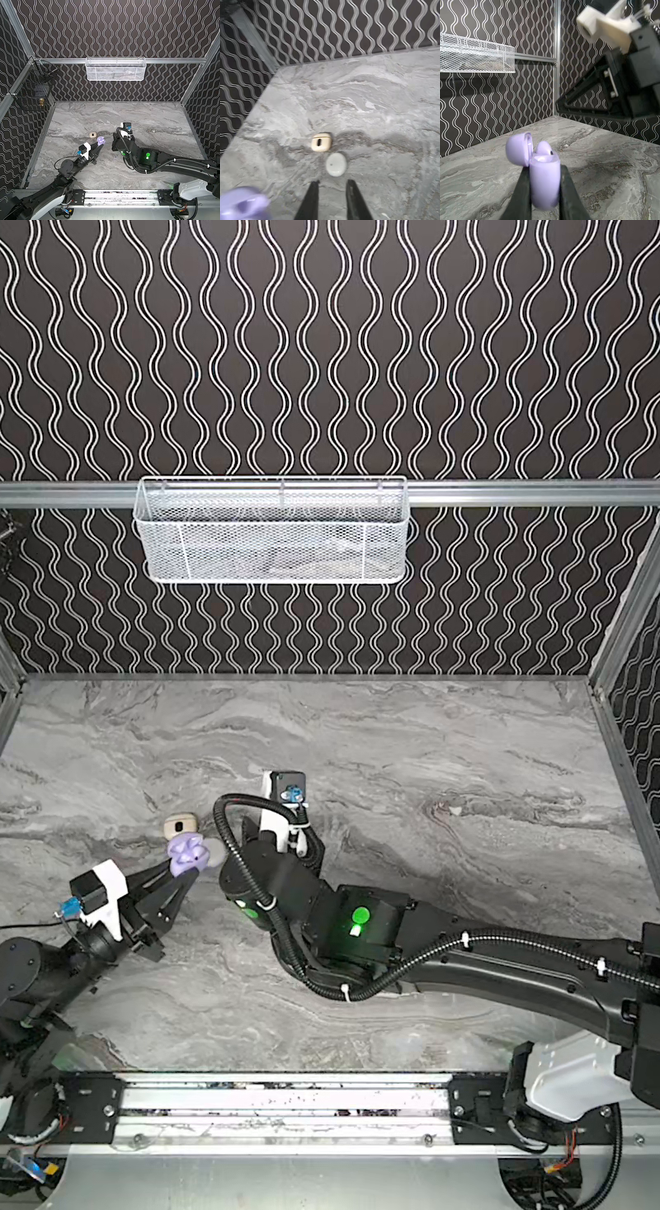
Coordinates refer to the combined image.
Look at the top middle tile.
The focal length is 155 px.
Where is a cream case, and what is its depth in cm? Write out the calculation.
Position in the image: (321, 142)
Edge pixels: (311, 142), (332, 142)
Span in the image = 332 - 311 = 21 px
Real span ≈ 5.5 cm
Depth = focal length * real span / span in the image = 155 * 5.5 / 21 = 40.6 cm
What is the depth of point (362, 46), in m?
0.615
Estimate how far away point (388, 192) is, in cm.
30.3
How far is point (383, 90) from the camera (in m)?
0.464
